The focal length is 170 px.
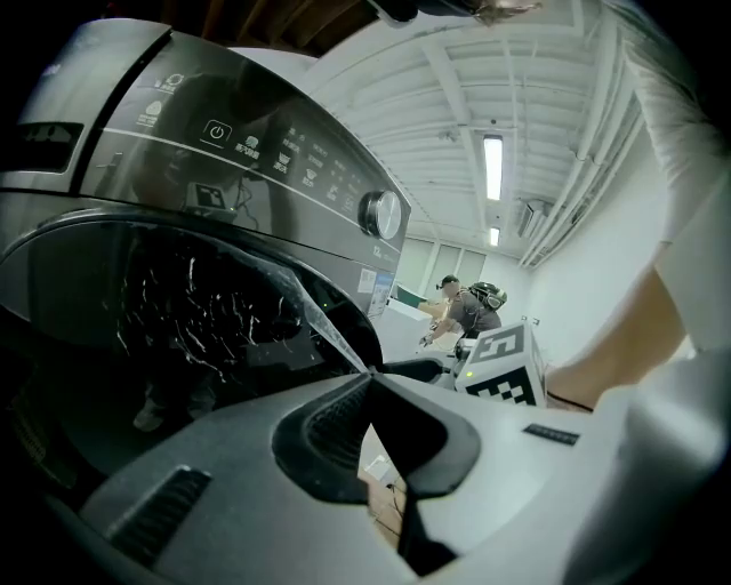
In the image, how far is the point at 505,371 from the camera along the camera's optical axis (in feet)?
0.347

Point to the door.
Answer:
(206,307)

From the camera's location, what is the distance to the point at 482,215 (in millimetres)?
2818

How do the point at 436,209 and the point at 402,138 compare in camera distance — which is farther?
the point at 436,209

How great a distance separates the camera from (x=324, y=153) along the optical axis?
0.134 metres

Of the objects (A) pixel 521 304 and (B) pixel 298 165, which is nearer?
(B) pixel 298 165

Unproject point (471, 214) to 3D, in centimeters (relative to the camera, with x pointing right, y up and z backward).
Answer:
(224.7, 165.0, -320.3)

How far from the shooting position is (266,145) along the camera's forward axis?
0.095m

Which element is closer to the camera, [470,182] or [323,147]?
[323,147]

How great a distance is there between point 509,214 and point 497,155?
1924mm

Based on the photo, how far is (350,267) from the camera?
0.687 ft

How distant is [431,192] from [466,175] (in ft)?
3.285

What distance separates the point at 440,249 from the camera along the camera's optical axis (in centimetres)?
503.0

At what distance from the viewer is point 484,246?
424.4 centimetres

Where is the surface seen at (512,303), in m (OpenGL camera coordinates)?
(3.923, -0.349, -3.828)

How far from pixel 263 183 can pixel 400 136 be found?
278.1 cm

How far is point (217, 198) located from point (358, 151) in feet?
0.496

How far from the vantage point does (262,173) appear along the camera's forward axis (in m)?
0.102
